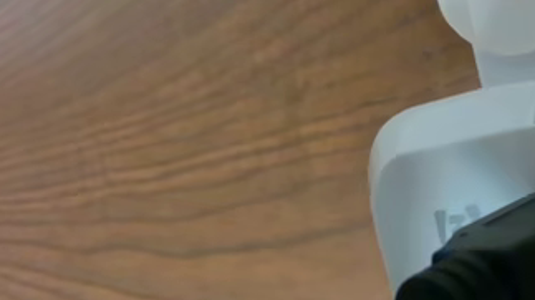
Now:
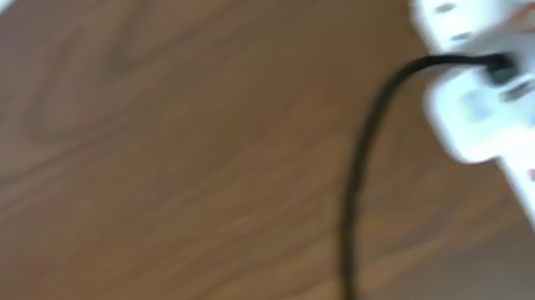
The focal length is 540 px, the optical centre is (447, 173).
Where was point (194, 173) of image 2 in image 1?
[87, 78]
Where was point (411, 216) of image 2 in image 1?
[362, 290]
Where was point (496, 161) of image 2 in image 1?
out of view
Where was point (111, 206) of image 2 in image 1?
[8, 85]
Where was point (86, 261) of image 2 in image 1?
out of view
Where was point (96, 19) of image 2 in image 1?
out of view
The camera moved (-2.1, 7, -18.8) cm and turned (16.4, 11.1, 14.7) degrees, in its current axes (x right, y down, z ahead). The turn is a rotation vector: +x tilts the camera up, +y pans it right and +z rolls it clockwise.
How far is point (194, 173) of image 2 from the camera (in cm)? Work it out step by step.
Match in image 1: (87, 78)
Lens distortion: small
Without the rotation = (87, 78) rotated by (-16.4, -11.1, -14.7) degrees = (-91, 358)
Shift in x = -91 - 194 = -285 px
Pixels from centre = -91 - 447 = -538 px
Depth = (focal length * move right - pixels from centre * move ahead) / shift = (540 * (-2.1) - (-538) * (-18.8)) / (-285) = (-1134 - 10114.4) / (-285) = -11248.4 / (-285) = 39.5 cm
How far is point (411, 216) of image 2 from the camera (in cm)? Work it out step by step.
Match in image 1: (362, 290)
Lens distortion: small
Without the rotation = (362, 290) rotated by (-16.4, -11.1, -14.7) degrees = (294, 514)
Shift in y = 514 - 216 = 298 px
Pixels from centre = 514 - 173 = 341 px
Depth = (focal length * move down - pixels from centre * move ahead) / shift = (540 * 7 - 341 * (-18.8)) / 298 = (3780 - (-6410.8)) / 298 = 10190.8 / 298 = 34.2 cm
